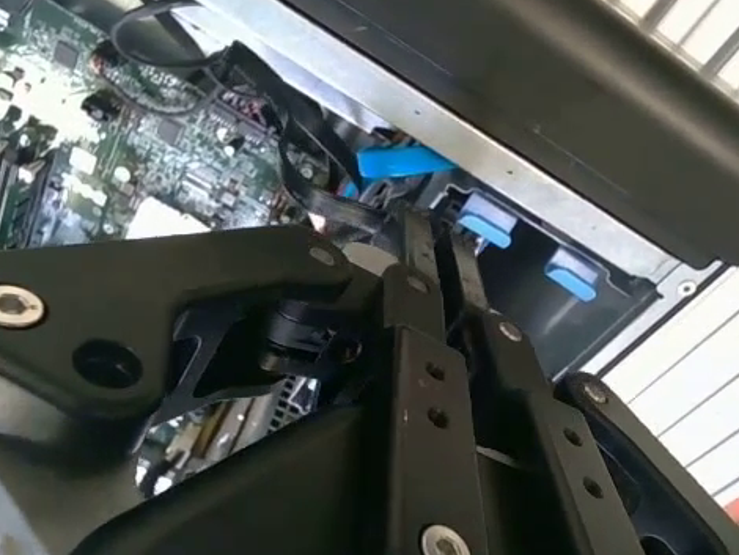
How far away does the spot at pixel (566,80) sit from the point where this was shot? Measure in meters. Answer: 0.143 m
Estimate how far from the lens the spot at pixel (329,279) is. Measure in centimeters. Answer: 11.3 cm
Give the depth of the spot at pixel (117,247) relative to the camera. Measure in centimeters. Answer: 9.0 cm
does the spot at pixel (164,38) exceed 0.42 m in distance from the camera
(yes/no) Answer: No
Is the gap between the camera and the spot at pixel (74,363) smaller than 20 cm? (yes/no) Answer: Yes
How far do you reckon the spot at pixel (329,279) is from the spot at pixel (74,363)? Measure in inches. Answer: 2.0 in
